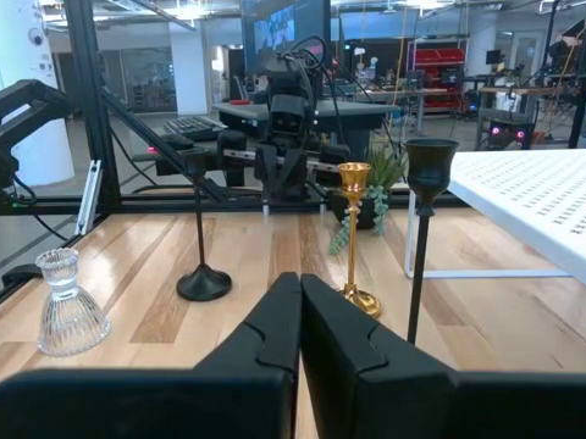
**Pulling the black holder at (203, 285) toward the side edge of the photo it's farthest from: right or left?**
Right

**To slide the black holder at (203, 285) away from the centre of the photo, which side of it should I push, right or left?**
Right

